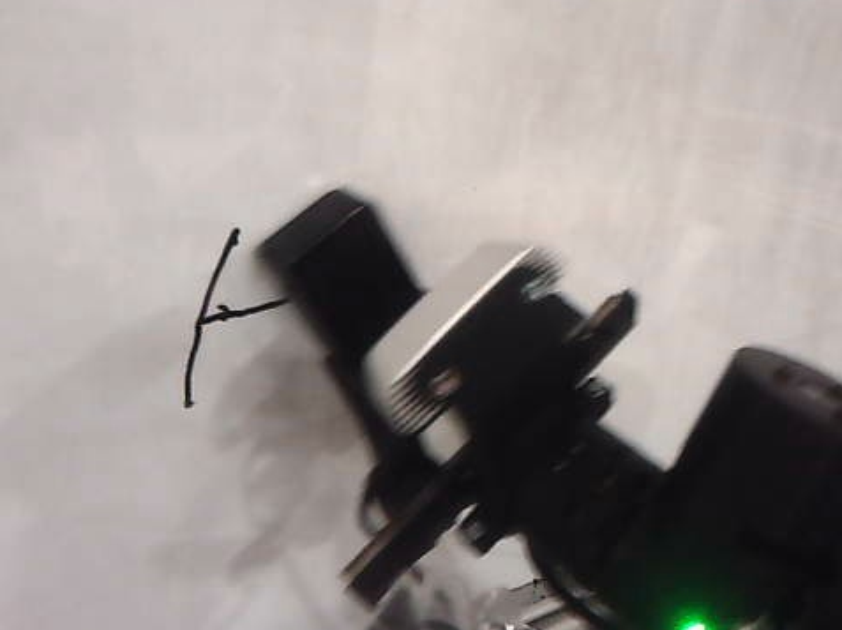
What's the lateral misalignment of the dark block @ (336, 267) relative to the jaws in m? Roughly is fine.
left: 0.06 metres

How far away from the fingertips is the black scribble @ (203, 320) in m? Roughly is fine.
about 0.27 metres

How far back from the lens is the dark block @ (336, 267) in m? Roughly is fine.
about 0.34 metres

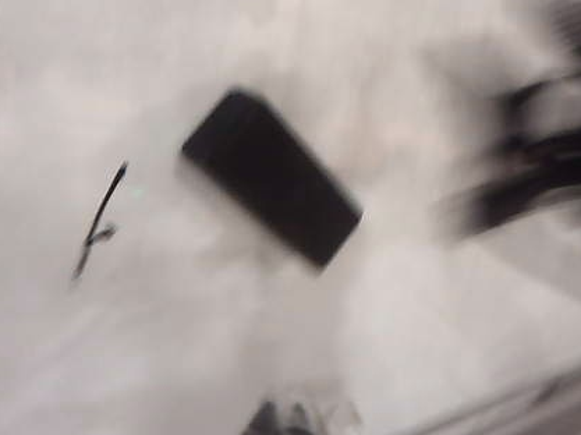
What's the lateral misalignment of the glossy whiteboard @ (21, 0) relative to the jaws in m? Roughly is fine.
left: 0.13 metres

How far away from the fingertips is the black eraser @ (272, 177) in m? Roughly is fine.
about 0.29 metres

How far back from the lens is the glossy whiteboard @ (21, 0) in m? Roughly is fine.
about 0.28 metres

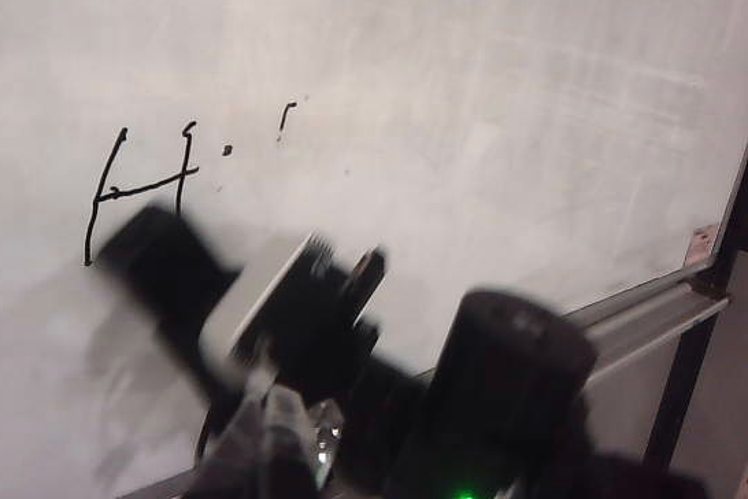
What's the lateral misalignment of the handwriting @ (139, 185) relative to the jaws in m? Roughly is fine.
left: 0.10 metres

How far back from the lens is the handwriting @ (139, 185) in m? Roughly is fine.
about 0.36 metres

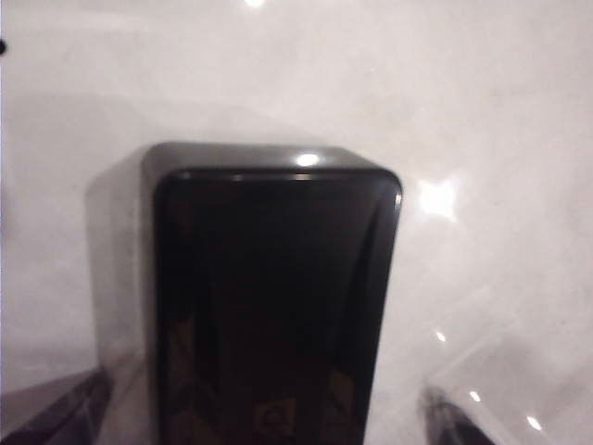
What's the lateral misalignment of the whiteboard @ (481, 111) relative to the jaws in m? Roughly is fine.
right: 0.06 metres

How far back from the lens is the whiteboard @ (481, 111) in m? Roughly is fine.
about 0.12 metres

